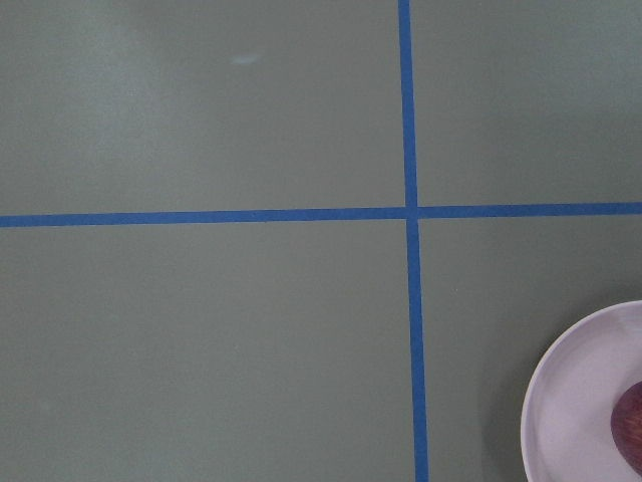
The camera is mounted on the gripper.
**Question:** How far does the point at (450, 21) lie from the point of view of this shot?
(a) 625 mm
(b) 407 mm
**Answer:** (b)

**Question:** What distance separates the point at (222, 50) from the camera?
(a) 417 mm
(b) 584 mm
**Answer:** (a)

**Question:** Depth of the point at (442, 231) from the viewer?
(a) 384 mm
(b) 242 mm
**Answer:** (a)

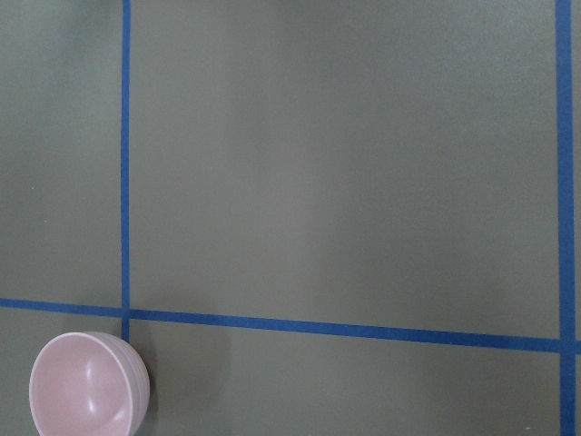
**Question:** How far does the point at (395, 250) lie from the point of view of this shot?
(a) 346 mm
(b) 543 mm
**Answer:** (a)

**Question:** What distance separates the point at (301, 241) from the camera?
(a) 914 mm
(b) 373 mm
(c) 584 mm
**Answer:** (b)

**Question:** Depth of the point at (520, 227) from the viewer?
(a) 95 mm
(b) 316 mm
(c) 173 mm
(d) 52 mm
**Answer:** (b)

